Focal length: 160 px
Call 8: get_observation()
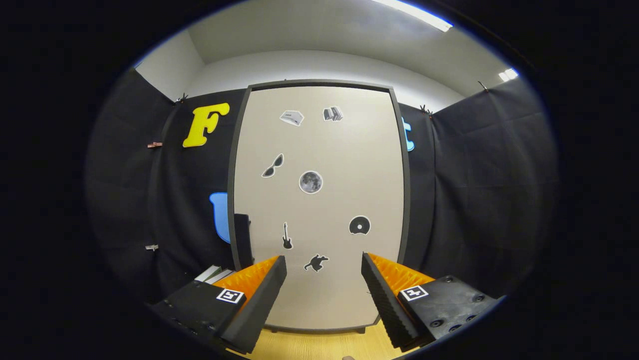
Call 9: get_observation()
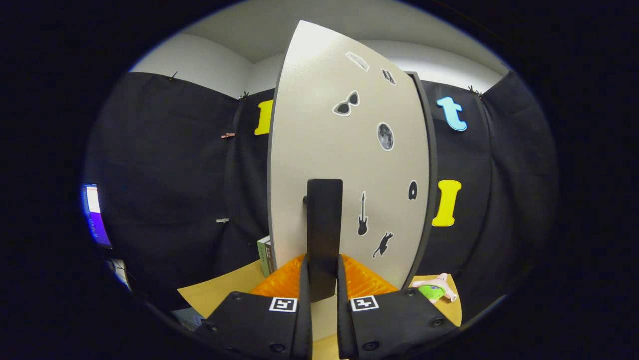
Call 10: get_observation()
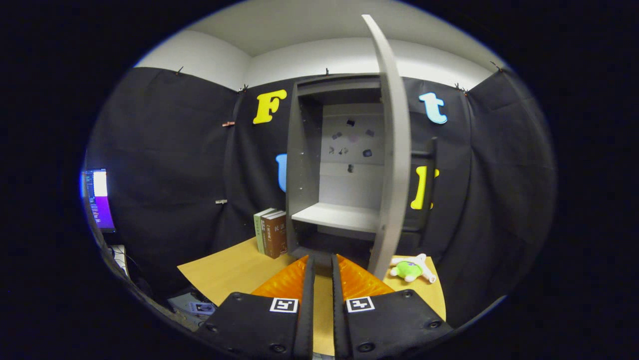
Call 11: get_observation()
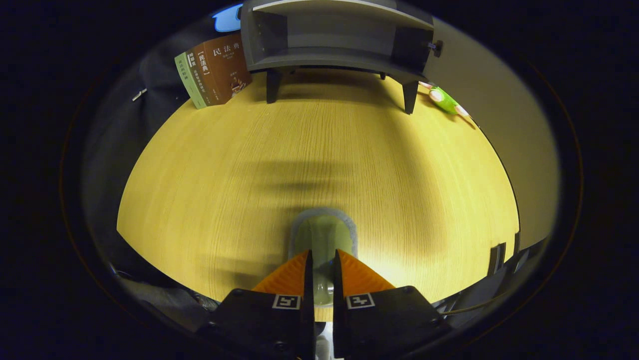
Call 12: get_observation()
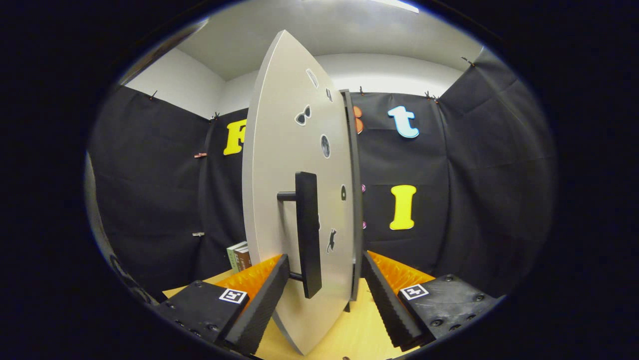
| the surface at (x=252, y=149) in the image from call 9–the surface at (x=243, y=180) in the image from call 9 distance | 7.3 inches |
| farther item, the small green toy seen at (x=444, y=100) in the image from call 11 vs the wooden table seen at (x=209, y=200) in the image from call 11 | The small green toy |
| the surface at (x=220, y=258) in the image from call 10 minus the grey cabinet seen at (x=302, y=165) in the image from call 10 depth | 2.8 inches |
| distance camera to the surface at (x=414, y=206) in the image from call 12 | 32.9 inches |
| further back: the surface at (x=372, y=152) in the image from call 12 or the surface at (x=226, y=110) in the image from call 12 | The surface at (x=226, y=110) in the image from call 12 |
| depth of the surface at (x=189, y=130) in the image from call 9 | 20.6 inches |
